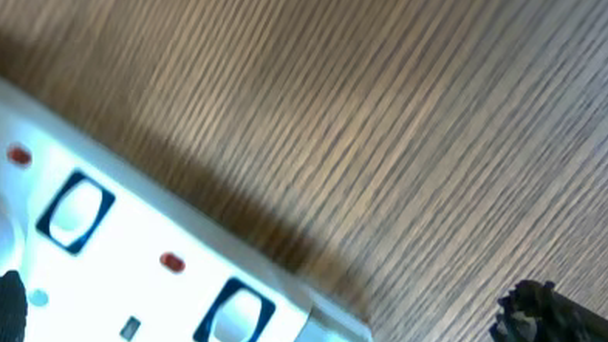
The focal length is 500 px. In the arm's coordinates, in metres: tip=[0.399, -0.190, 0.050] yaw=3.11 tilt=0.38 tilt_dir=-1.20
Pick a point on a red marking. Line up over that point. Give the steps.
Red marking: pixel (170, 260)
Going straight down, the gripper lands at: (297, 217)
Offset right in the picture: about -0.034 m
Offset up in the picture: about -0.008 m
Picture right, in the arm's axes = (cos(yaw), sin(yaw)) = (cos(3.11), sin(3.11)) = (-1.000, 0.032)
Picture up, in the arm's axes = (-sin(yaw), cos(yaw)) = (-0.032, -1.000)
Move = offset right * picture right + offset up * picture up = -0.034 * (-1.000, 0.032) + (-0.008) * (-0.032, -1.000) = (0.034, 0.007) m
Goal = tip + move = (0.399, -0.190) + (0.034, 0.007) = (0.433, -0.183) m
Distance to move = sqrt(0.034^2 + 0.007^2) = 0.035 m
Lined up before moving (within 0.02 m)? 0.035 >= 0.02, so no
